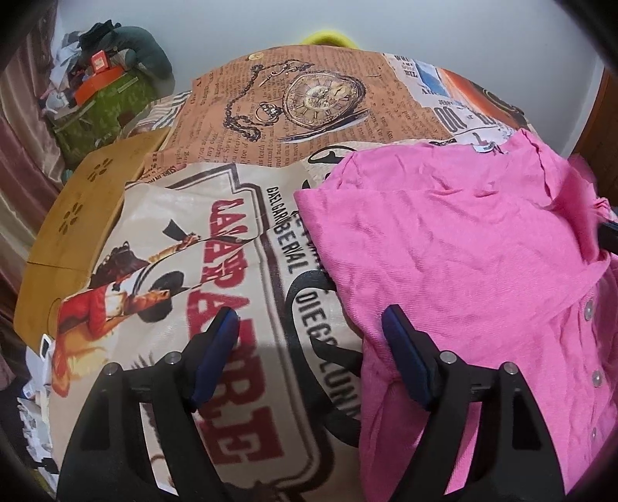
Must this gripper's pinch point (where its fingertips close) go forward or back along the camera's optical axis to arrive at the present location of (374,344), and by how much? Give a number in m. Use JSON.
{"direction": "back", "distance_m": 0.033}

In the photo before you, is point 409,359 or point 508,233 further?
point 508,233

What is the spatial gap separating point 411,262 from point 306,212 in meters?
0.079

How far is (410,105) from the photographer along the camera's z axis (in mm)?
279

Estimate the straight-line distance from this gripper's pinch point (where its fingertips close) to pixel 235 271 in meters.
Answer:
0.055

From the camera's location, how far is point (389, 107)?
0.904 feet

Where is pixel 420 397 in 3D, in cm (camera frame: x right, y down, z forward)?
(3.8, 5.1, 6.3)

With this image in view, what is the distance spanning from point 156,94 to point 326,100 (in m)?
1.337

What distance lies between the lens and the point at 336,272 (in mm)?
129

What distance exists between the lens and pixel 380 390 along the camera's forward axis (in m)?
0.084

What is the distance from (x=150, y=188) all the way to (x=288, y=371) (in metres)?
0.253

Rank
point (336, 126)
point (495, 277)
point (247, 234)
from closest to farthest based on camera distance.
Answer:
1. point (495, 277)
2. point (247, 234)
3. point (336, 126)

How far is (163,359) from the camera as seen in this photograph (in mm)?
68

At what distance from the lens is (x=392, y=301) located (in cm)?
10.8

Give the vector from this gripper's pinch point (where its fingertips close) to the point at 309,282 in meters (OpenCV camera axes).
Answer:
(0.000, -0.015, 0.005)

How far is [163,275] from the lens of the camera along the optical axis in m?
0.157

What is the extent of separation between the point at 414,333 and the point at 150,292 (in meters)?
0.168

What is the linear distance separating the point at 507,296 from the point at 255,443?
0.139 m

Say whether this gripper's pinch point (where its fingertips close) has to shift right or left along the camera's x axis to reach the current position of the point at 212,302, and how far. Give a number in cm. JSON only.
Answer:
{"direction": "left", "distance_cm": 5.5}

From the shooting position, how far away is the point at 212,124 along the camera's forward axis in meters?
0.294

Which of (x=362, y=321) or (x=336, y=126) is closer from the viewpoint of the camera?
(x=362, y=321)

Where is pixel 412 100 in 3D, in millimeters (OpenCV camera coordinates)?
(156, -226, 288)

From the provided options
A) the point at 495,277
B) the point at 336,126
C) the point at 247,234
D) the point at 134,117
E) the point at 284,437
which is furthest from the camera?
the point at 134,117

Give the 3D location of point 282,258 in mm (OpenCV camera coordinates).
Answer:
(-18, 6, 154)

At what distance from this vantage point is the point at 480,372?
0.204 ft

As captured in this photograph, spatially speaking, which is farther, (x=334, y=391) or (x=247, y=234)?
(x=247, y=234)

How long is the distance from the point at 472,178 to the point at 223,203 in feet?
0.790
